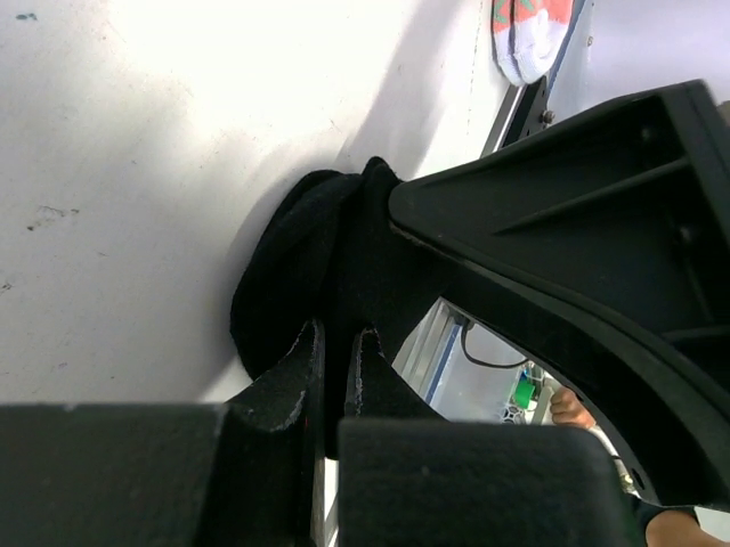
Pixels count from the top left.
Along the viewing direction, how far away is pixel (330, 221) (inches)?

Pixel (330, 221) sits about 5.4 inches away.

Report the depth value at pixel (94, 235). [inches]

Roughly 3.7 inches from the viewpoint.

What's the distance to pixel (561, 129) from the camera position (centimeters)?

12.2 centimeters.

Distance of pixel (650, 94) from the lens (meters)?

Pixel (650, 94) sits about 0.112 meters away.

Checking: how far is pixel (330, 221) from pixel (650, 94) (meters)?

It comes to 0.092 meters.

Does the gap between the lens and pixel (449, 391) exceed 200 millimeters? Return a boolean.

True

